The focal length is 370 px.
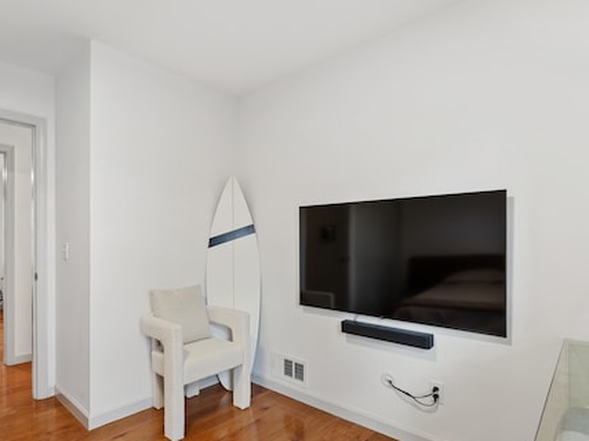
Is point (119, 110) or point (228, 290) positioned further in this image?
point (228, 290)

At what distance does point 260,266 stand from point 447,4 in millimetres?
2055

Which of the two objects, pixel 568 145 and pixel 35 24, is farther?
pixel 35 24

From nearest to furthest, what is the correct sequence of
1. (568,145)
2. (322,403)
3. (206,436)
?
(568,145)
(206,436)
(322,403)

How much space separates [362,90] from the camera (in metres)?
2.50

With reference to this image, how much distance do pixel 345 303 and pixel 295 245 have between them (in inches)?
23.3

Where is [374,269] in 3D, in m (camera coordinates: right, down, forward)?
(0.48, 0.31, 2.28)

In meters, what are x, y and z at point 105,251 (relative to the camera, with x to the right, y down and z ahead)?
(-1.25, 0.21, 2.34)

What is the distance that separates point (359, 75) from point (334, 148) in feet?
1.57

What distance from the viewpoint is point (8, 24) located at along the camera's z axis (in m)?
2.16

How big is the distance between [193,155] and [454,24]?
1.91 m

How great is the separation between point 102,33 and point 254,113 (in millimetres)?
1237

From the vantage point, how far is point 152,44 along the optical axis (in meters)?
2.45

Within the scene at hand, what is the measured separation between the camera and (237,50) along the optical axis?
2560 mm

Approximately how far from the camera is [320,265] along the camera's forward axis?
8.38 ft

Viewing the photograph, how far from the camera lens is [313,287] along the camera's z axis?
2590mm

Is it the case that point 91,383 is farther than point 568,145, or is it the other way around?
point 91,383

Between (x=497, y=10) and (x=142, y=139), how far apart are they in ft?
7.24

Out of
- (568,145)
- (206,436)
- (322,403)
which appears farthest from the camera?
(322,403)

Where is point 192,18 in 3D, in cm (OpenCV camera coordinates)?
(-60, -116, 220)

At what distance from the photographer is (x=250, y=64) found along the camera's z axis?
9.04ft

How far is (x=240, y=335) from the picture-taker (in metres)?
2.57

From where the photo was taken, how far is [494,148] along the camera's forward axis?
1958 millimetres
